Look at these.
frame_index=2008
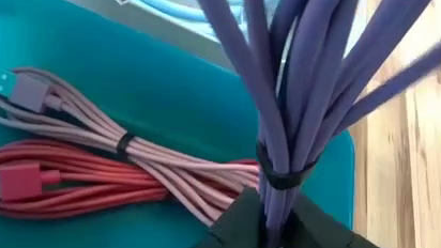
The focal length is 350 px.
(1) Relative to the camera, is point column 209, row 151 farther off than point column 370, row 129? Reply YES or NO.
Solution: NO
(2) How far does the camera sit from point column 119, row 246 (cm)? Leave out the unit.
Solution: 17.9
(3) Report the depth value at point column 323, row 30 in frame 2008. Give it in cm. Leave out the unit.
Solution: 6.5
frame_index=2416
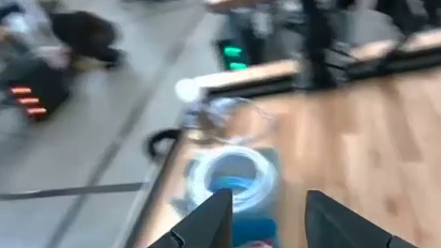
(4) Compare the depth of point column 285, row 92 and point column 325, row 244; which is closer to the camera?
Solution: point column 325, row 244
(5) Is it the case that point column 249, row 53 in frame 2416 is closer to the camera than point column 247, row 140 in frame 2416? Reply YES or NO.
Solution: NO
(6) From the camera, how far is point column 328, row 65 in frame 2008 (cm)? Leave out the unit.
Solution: 6.9
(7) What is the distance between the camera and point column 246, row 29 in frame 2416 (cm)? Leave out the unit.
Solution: 228.3
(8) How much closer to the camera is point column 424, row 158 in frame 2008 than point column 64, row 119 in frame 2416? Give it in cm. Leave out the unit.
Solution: 359.3
